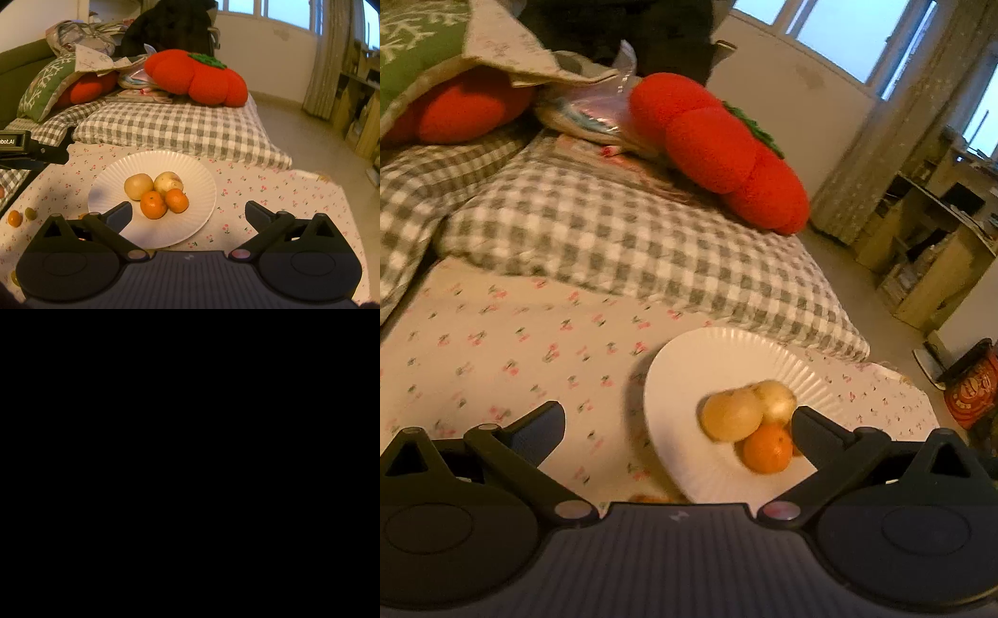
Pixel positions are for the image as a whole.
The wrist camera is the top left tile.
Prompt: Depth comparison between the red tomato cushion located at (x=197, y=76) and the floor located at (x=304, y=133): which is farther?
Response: The floor.

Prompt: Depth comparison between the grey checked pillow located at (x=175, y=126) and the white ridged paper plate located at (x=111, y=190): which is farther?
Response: The grey checked pillow.

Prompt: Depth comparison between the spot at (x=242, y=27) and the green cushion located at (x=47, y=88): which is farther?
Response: The spot at (x=242, y=27).

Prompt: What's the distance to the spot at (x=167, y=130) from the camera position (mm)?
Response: 421 mm.

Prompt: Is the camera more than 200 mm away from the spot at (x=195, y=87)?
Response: Yes.

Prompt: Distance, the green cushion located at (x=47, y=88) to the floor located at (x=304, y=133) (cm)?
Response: 184.3 cm.

